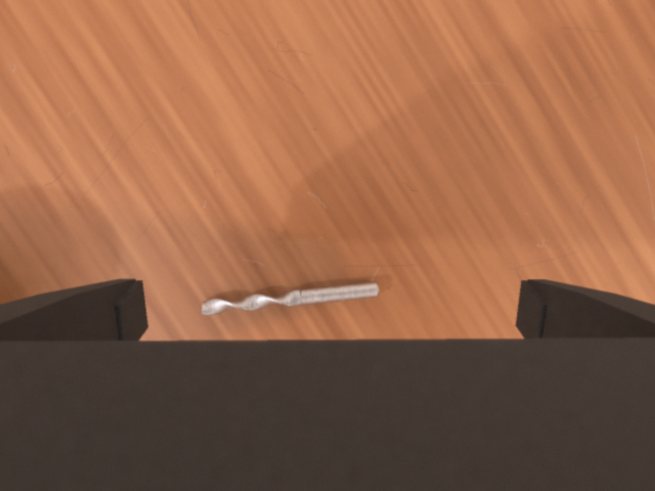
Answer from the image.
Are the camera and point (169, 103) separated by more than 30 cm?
no
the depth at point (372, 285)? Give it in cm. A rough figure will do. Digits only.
17
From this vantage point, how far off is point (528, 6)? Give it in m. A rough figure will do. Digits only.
0.18
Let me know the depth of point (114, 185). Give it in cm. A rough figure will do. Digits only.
18
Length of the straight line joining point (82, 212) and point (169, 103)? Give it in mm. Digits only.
46
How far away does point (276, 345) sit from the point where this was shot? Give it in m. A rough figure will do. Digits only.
0.06
